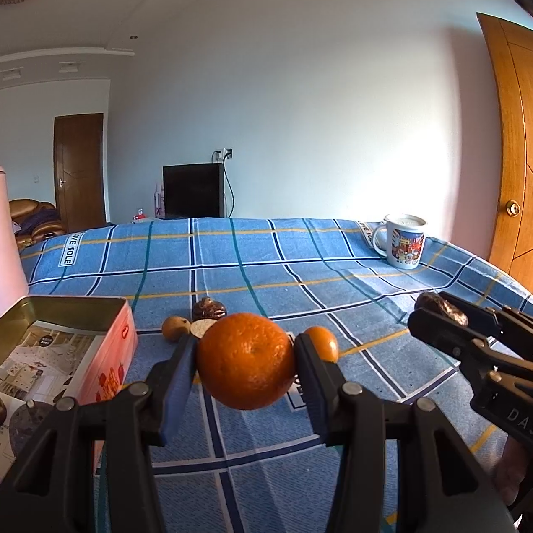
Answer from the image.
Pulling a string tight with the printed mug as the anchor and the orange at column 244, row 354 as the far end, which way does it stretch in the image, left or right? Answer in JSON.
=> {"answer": "left"}
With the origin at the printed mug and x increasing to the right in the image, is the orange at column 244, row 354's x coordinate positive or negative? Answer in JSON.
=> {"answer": "negative"}
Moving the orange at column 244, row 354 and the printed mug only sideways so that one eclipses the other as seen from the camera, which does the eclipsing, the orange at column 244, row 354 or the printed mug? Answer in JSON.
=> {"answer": "the orange"}
